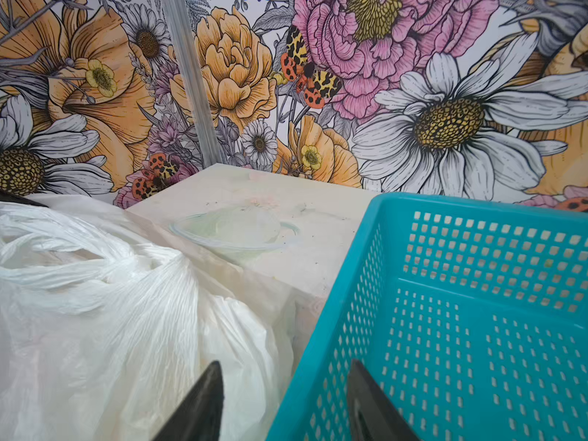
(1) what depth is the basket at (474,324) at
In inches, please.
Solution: 10.8 inches.
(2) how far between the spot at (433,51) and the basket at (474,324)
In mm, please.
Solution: 393 millimeters.
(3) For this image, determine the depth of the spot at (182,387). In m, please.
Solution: 0.142 meters.
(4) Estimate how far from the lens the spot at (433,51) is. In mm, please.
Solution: 424 millimeters.
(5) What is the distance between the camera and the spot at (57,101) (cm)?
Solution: 48.8 centimeters.
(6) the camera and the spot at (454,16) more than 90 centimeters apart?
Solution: No.
